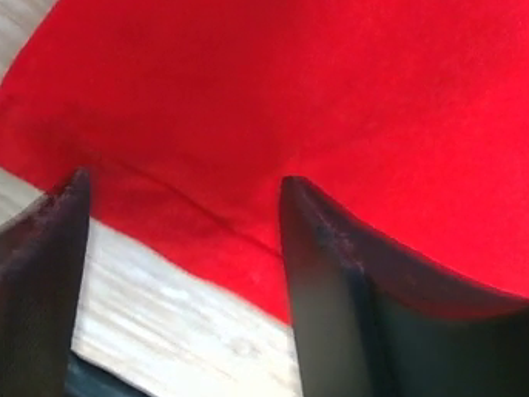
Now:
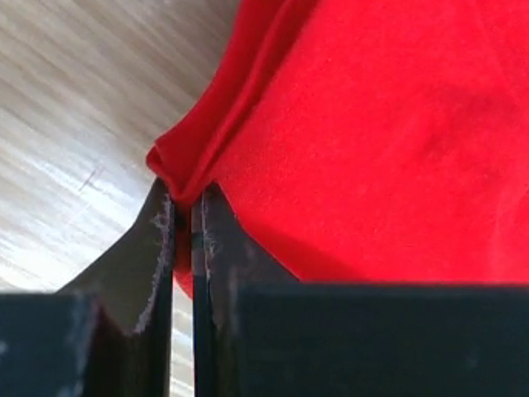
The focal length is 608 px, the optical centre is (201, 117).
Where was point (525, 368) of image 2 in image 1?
on the gripper
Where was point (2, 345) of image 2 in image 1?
on the gripper
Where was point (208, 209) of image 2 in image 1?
on the gripper
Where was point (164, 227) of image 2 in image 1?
on the gripper
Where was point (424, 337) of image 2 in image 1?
on the gripper
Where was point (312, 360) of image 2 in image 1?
on the gripper
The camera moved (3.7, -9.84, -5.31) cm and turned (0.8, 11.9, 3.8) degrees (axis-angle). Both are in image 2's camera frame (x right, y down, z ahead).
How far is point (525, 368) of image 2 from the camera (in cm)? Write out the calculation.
In image 1: it moves with the camera, so can't triangulate
Depth by eye ≈ 3.2 cm
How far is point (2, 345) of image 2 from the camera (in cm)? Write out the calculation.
In image 1: it moves with the camera, so can't triangulate
Depth by eye ≈ 3.2 cm
